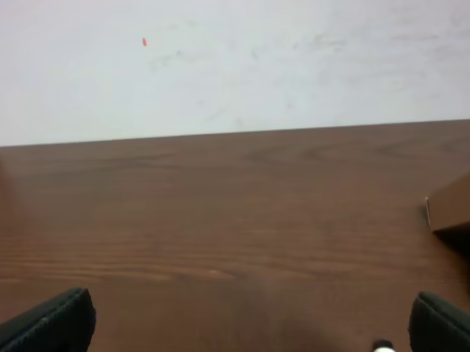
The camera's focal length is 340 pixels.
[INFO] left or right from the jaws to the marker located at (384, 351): Right
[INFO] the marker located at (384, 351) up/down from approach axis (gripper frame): Down by 13.6 cm
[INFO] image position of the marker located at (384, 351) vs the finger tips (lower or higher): Lower
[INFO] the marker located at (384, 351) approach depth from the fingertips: 9.3 cm
